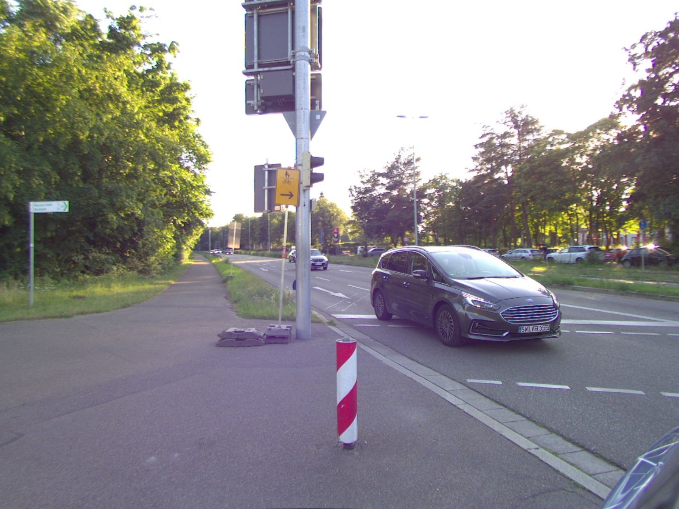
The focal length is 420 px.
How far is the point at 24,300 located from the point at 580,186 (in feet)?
179

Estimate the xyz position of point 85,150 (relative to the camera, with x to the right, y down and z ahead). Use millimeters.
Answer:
(-9735, -3829, 15561)

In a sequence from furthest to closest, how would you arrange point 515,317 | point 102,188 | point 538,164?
point 538,164 → point 102,188 → point 515,317

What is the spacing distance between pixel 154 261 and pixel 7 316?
14.2m

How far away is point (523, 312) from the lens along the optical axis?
6.54m

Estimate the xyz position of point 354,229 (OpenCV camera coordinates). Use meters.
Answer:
(2.45, -4.14, 73.39)

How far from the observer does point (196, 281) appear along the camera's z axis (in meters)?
20.7

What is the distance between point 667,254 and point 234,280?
29163mm

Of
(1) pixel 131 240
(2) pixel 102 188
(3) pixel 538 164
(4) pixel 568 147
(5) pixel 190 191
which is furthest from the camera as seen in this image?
(4) pixel 568 147

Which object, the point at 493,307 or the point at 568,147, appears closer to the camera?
the point at 493,307

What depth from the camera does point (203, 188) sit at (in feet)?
95.8

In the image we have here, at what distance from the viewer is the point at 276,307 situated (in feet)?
34.3

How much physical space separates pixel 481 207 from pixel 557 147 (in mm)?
12282

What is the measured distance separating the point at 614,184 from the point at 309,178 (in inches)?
2007

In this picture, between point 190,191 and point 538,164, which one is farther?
point 538,164

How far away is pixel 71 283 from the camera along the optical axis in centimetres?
1528

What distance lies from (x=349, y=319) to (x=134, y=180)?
53.2ft

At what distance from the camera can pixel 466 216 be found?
71.2 metres

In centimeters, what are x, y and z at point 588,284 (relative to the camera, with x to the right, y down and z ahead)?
(866, 100, 1530)

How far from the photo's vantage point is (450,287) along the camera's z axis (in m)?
7.04

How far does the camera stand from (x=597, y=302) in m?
11.9

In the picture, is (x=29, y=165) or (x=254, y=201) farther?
(x=29, y=165)

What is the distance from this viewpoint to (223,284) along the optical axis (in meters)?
19.1
